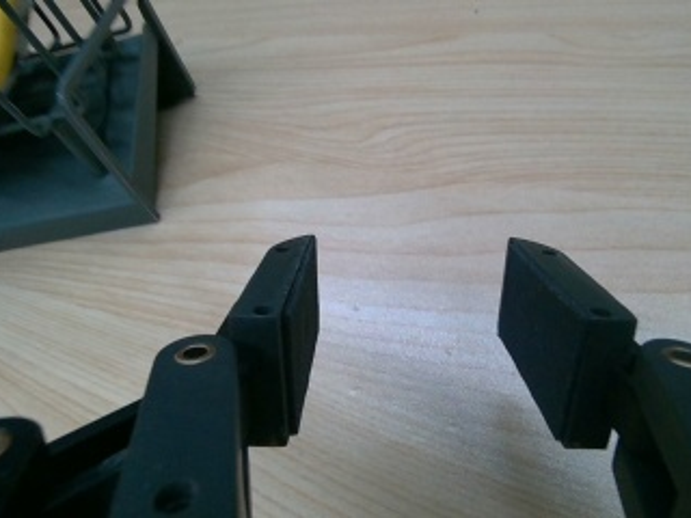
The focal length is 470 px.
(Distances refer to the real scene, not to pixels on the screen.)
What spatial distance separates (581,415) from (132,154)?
18.9cm

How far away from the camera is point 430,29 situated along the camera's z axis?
23.9cm

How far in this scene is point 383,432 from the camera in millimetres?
133

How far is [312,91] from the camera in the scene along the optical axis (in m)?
0.23

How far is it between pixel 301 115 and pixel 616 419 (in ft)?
0.62

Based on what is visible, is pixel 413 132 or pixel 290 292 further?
pixel 413 132

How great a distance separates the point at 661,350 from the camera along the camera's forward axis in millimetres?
67

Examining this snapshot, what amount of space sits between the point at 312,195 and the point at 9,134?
0.492 ft

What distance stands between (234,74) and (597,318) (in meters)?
0.24

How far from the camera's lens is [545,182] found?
165mm

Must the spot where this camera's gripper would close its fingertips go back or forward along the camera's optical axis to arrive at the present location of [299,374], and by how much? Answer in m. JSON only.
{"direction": "back", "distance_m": 0.029}

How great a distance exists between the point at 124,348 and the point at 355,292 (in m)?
0.09

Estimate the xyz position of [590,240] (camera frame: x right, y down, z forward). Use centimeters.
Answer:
(8.0, -0.6, 14.8)

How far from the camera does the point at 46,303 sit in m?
0.20

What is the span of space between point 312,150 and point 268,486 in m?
0.13

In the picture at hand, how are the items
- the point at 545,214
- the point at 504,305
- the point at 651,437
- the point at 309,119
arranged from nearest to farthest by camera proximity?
the point at 651,437, the point at 504,305, the point at 545,214, the point at 309,119

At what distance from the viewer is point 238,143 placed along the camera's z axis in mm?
222

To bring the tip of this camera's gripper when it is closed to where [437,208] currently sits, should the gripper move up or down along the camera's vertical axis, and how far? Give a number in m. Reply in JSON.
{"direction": "up", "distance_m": 0.025}

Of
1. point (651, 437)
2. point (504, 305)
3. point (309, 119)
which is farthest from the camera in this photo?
point (309, 119)

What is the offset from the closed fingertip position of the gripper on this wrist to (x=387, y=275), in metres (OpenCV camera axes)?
(-0.001, -0.001, 0.049)

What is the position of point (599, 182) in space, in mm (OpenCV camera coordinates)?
(89, -27, 159)

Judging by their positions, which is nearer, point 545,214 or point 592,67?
point 545,214

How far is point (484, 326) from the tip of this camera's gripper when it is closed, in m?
0.04

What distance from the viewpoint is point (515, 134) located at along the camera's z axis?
0.592 ft

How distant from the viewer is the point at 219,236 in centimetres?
19.2

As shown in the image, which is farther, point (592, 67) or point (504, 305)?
point (592, 67)

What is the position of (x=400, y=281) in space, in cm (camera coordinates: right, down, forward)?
(1.9, 0.8, 15.9)
